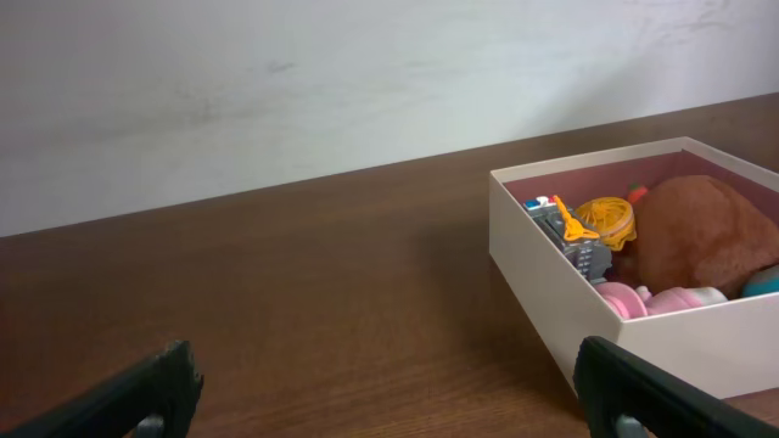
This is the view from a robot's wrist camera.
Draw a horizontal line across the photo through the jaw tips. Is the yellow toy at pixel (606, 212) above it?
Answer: Yes.
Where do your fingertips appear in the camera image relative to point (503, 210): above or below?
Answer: Below.
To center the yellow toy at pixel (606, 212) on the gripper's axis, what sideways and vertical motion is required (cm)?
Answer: Right 18.2 cm, down 6.8 cm.
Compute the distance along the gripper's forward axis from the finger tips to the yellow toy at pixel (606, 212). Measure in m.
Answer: Approx. 0.230 m.
